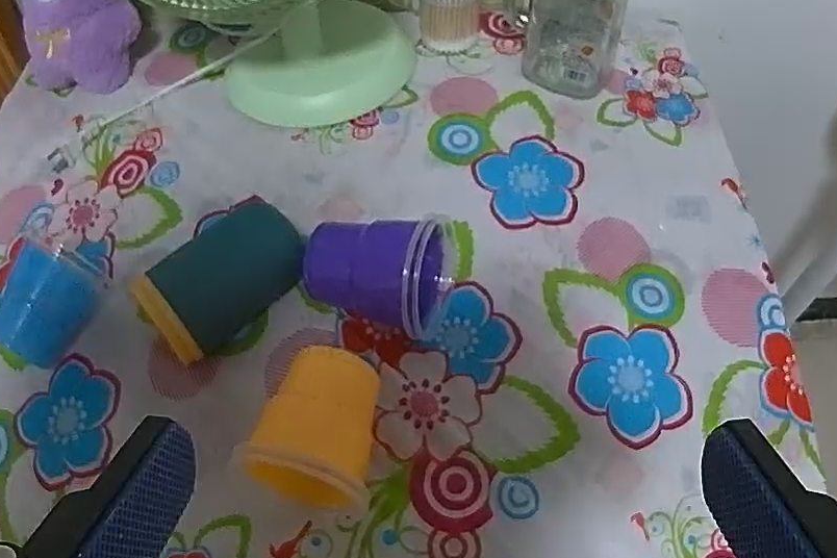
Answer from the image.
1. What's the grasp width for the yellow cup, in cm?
To fit around the yellow cup, the fingers should spread 6.1cm.
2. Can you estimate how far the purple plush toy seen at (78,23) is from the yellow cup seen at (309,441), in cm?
A straight line from the yellow cup seen at (309,441) to the purple plush toy seen at (78,23) would be 46.6cm long.
